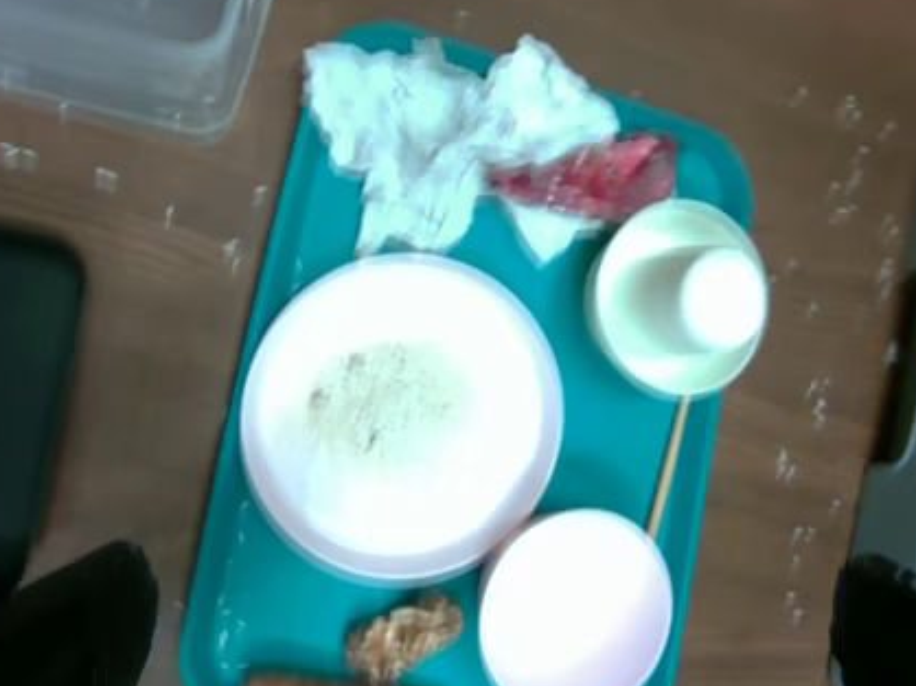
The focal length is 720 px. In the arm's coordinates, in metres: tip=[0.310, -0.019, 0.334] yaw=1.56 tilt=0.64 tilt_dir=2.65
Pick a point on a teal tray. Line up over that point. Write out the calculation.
Teal tray: at (272, 610)
Spot straight below the gripper: (307, 443)
Gap right in the image ≈ -0.016 m
Gap up in the image ≈ -0.095 m
Image right, in the arm's axes = (cos(yaw), sin(yaw)) = (cos(1.56), sin(1.56)) = (0.011, 1.000)
Image up, in the arm's axes = (-sin(yaw), cos(yaw)) = (-1.000, 0.011)
Move = gap right · image right + gap up · image up = -0.016 · (0.011, 1.000) + (-0.095) · (-1.000, 0.011) = (0.095, -0.017) m
Target = tip + move = (0.310, -0.019) + (0.095, -0.017) = (0.405, -0.036) m
Length of the move = √(0.095² + (-0.017)²) = 0.097 m
Already lined up (within 0.02 m)? 0.097 ≥ 0.02, so no
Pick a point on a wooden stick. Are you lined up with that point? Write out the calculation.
Wooden stick: at (658, 509)
Spot straight below the gripper: (307, 443)
Gap right in the image ≈ 0.229 m
Gap up in the image ≈ -0.047 m
Image right, in the arm's axes = (cos(yaw), sin(yaw)) = (cos(1.56), sin(1.56)) = (0.011, 1.000)
Image up, in the arm's axes = (-sin(yaw), cos(yaw)) = (-1.000, 0.011)
Move = gap right · image right + gap up · image up = 0.229 · (0.011, 1.000) + (-0.047) · (-1.000, 0.011) = (0.050, 0.228) m
Target = tip + move = (0.310, -0.019) + (0.050, 0.228) = (0.360, 0.209) m
Length of the move = √(0.050² + 0.228²) = 0.233 m
Lined up (within 0.02 m)? 0.233 ≥ 0.02, so no
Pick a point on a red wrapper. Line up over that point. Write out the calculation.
Red wrapper: at (610, 180)
Spot straight below the gripper: (307, 443)
Gap right in the image ≈ 0.179 m
Gap up in the image ≈ 0.164 m
Image right, in the arm's axes = (cos(yaw), sin(yaw)) = (cos(1.56), sin(1.56)) = (0.011, 1.000)
Image up, in the arm's axes = (-sin(yaw), cos(yaw)) = (-1.000, 0.011)
Move = gap right · image right + gap up · image up = 0.179 · (0.011, 1.000) + 0.164 · (-1.000, 0.011) = (-0.162, 0.181) m
Target = tip + move = (0.310, -0.019) + (-0.162, 0.181) = (0.148, 0.162) m
Length of the move = √((-0.162)² + 0.181²) = 0.243 m
Already lined up (within 0.02 m)? 0.243 ≥ 0.02, so no
